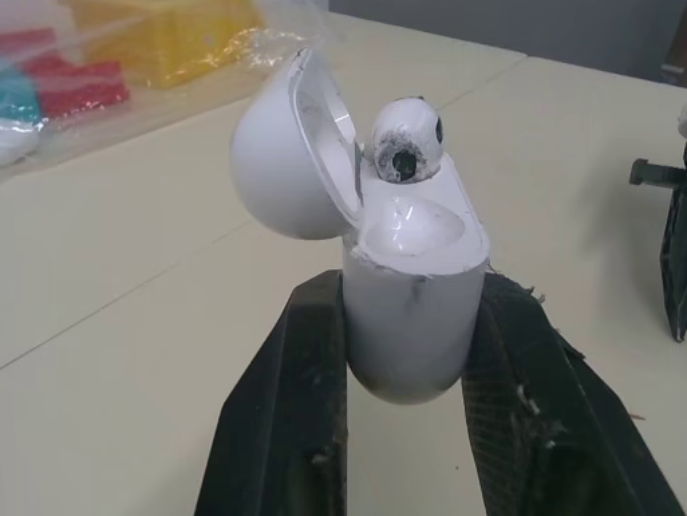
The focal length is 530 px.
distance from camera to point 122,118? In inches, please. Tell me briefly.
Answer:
The camera is separated from point 122,118 by 15.3 inches.
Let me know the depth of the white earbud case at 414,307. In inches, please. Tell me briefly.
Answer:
The estimated depth of the white earbud case at 414,307 from the camera is 2.7 inches.
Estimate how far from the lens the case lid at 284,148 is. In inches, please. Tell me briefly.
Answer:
The distance between the lens and the case lid at 284,148 is 2.6 inches.
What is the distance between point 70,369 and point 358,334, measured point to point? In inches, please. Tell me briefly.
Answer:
Between point 70,369 and point 358,334, the distance is 6.8 inches.
